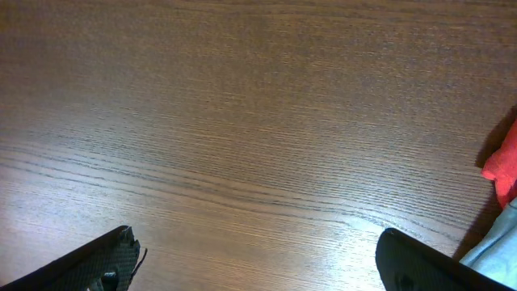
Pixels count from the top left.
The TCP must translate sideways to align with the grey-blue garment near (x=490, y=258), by 19.0cm to the right.
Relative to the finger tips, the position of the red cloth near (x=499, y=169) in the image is higher.
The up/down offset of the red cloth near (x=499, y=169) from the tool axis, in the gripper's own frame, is 2.5cm down.
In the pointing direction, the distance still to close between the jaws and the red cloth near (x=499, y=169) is 9.7cm.
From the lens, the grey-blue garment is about 21.1cm away.
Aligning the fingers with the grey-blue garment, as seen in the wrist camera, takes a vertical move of 10.1cm down.
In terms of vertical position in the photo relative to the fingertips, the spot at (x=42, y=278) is further down.
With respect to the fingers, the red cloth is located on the right.
